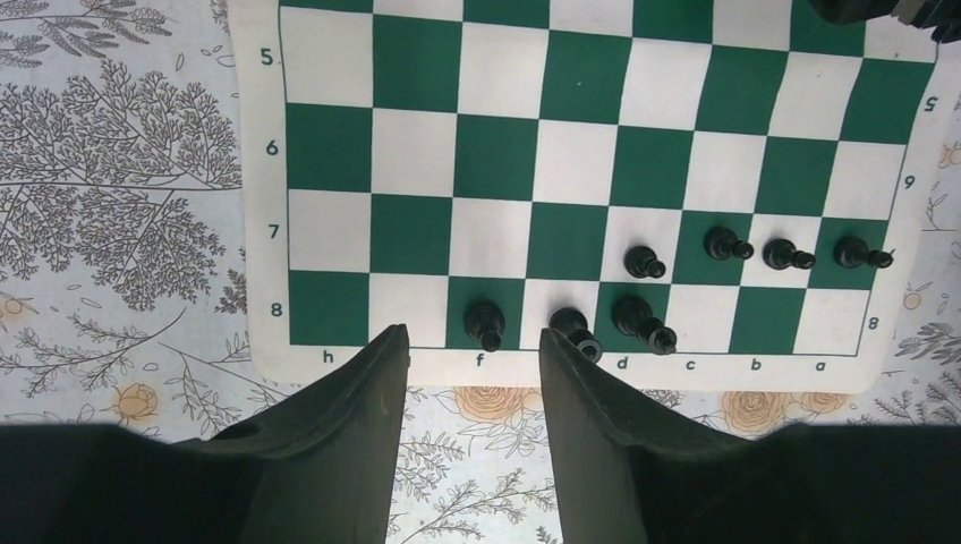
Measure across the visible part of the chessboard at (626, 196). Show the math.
Physical size ≈ 33.3 cm
Edges: (245, 196), (926, 196)
Size in pixels = 926 - 245 = 681 px
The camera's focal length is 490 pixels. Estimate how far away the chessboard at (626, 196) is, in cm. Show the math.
Depth = focal length * physical size / size in pixels = 490 * 33.3 / 681 = 24.0 cm
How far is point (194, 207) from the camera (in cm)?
21.7
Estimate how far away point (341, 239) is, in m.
0.225
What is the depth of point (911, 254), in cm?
25.2
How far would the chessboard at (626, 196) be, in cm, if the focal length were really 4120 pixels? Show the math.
Depth = focal length * physical size / size in pixels = 4120 * 33.3 / 681 = 201.5 cm
